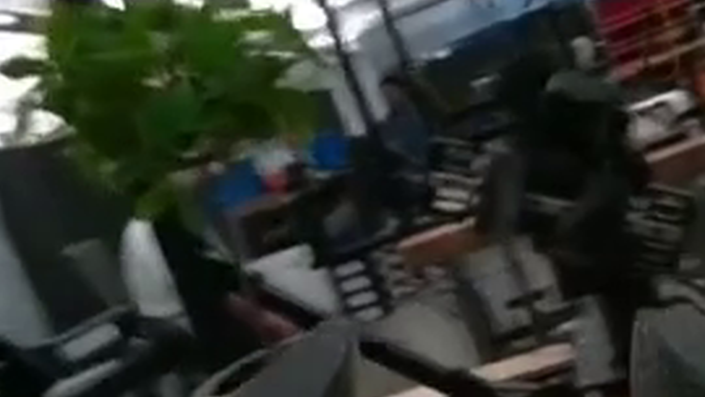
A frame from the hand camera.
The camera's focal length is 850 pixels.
Which has the lower depth value, the spot at pixel (95, 385) or the spot at pixel (580, 291)? Going with the spot at pixel (580, 291).
Need depth of the spot at pixel (669, 11) from the camera. It's about 4920 mm away.
what depth is the spot at pixel (298, 90) at It's roughly 690 mm from the lens.
Depth estimate for the spot at pixel (424, 246), please. Somewhere near 2043 mm.
At what distance from the camera does the spot at pixel (617, 191) appear? The spot at pixel (617, 191) sits about 551 mm away.
